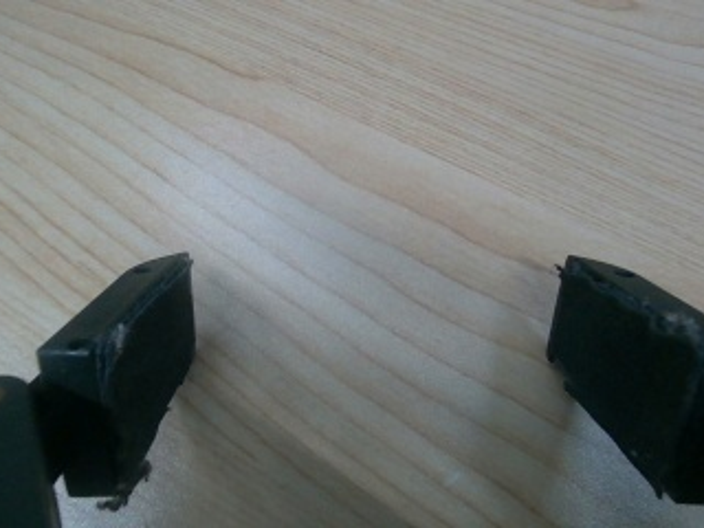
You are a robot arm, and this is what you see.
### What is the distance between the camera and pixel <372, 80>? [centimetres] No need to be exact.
17 cm.

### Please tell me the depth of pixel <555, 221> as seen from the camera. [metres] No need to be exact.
0.15 m.

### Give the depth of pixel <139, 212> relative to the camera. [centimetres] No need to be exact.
15 cm.

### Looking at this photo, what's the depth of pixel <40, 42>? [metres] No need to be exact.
0.18 m.

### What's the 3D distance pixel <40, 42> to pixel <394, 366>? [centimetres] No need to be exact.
18 cm.

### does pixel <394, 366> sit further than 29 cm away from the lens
No.

